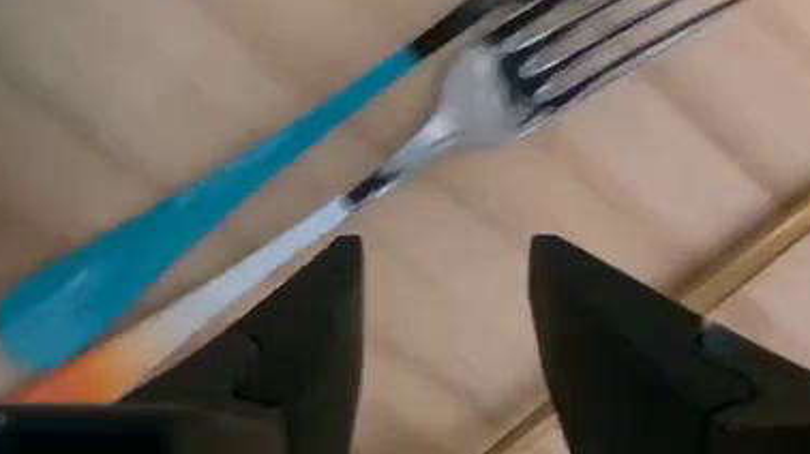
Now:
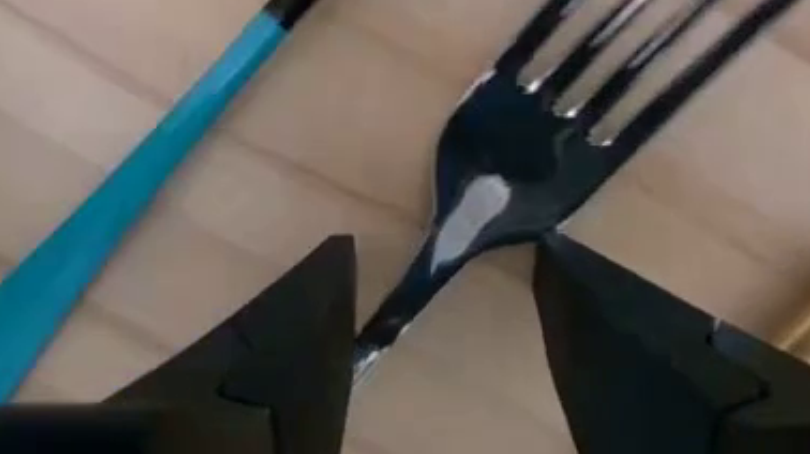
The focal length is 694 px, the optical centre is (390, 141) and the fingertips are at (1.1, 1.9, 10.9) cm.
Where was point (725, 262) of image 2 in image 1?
[641, 250]
